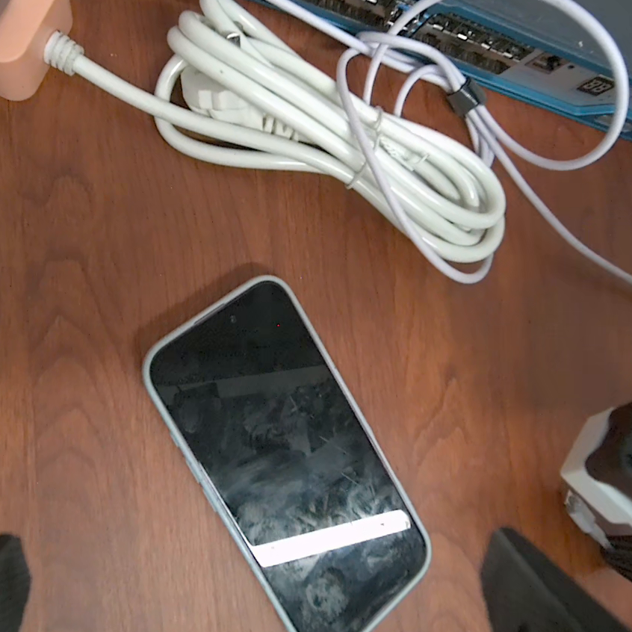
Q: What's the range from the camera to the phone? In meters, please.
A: 0.215
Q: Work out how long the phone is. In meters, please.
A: 0.153
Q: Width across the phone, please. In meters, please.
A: 0.074
